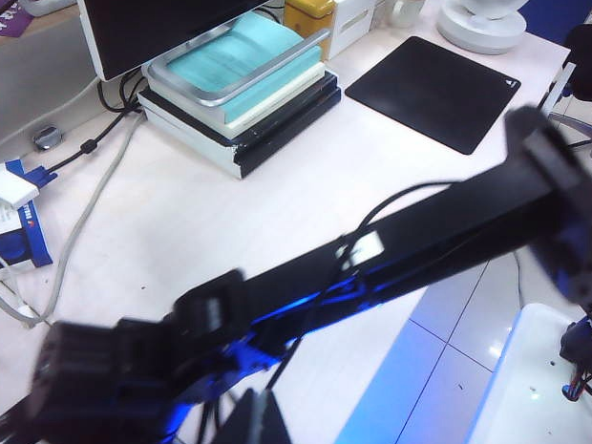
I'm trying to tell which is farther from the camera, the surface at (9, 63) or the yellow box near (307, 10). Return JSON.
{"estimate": "yellow box near (307, 10)"}

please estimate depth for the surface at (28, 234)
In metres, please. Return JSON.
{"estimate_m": 0.558}

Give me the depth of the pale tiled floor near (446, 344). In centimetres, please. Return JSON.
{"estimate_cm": 138.6}

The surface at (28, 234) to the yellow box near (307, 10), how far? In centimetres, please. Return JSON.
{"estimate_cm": 59.5}

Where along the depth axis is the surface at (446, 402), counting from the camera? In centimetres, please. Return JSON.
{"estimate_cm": 127.1}

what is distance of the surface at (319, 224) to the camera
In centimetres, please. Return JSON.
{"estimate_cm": 64.2}

